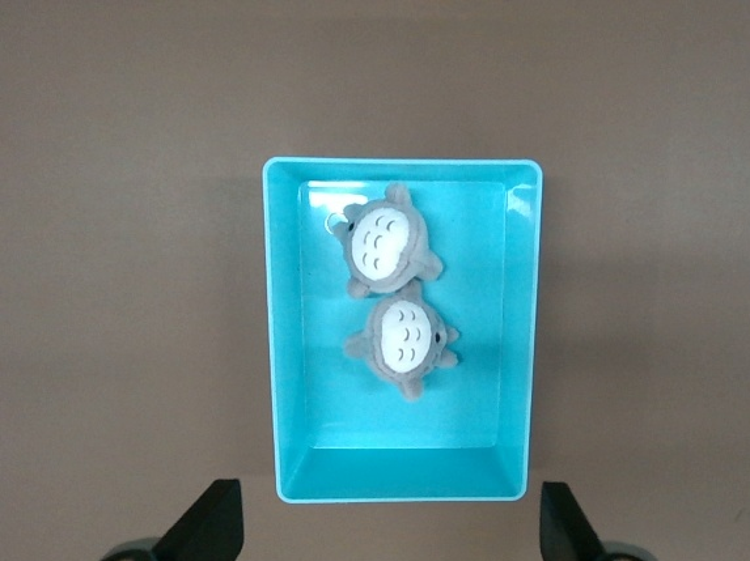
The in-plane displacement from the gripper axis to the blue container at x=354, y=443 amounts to 7.0 cm left and 11.8 cm down.
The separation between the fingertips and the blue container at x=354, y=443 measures 43.3 cm.
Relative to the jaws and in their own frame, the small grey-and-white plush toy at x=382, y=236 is 2.8 cm left, 11.2 cm up and 32.0 cm forward.
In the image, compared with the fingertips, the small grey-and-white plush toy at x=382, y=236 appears higher.
